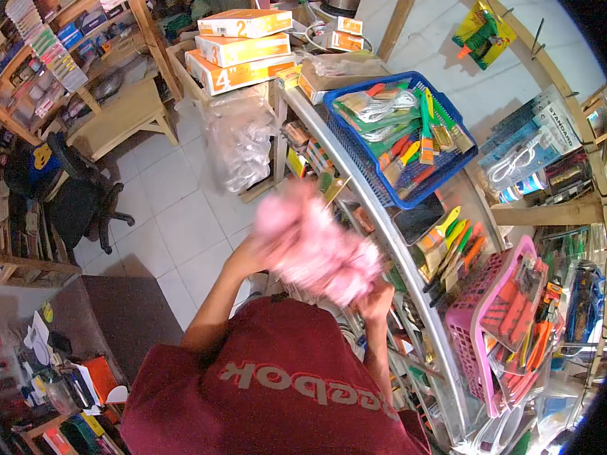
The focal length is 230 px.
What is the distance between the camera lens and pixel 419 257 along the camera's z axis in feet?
1.498

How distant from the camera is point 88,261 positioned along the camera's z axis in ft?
3.809

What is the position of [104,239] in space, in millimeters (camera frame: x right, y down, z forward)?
(-1468, 89, 1252)

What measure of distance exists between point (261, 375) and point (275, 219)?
171mm

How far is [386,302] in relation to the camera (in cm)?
41.8

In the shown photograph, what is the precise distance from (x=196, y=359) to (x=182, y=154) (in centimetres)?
161.8

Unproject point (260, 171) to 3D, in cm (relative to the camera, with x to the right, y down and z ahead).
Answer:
(-14.9, -19.9, 79.2)

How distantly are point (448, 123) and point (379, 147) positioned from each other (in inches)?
9.81

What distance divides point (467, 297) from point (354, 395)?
362 mm

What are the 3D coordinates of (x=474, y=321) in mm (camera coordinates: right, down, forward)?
(317, 168, 312)

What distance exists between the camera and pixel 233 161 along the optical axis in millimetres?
732

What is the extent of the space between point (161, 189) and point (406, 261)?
163.7 cm

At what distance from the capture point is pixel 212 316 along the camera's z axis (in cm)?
33.0

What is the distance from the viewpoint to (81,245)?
110.6 centimetres

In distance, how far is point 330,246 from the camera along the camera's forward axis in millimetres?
273

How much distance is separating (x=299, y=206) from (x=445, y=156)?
480 mm

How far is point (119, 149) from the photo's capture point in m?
1.357

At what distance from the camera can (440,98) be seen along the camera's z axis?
0.461 meters
